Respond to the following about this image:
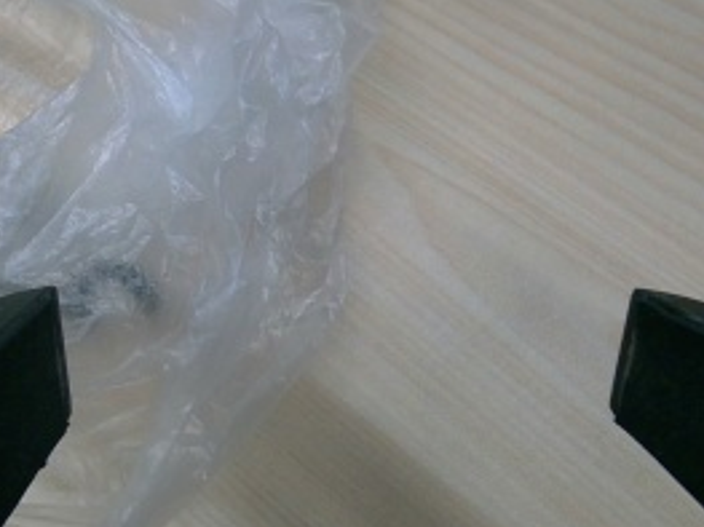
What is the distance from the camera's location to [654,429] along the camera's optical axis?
0.090m

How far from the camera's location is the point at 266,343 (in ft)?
0.536

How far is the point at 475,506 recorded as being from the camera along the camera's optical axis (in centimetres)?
15.6

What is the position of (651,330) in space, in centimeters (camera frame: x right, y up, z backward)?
(4.2, -1.0, -8.8)

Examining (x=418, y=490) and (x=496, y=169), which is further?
(x=496, y=169)

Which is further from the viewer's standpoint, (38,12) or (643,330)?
(38,12)

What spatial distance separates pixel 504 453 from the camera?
16.1cm

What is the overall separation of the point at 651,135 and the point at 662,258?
42 mm

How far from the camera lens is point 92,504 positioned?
0.146m

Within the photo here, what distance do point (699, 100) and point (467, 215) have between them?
0.090 metres

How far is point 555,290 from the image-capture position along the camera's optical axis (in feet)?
0.584

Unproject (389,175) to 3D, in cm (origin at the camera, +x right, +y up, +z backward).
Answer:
(1.1, 2.8, -18.6)

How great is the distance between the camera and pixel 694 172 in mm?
195

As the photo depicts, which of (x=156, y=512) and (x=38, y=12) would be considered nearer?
(x=156, y=512)

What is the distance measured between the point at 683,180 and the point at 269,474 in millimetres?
155

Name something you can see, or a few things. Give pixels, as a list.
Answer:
- film (164,153)

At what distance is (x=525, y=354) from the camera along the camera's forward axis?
171mm

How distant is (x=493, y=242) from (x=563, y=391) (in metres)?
0.047
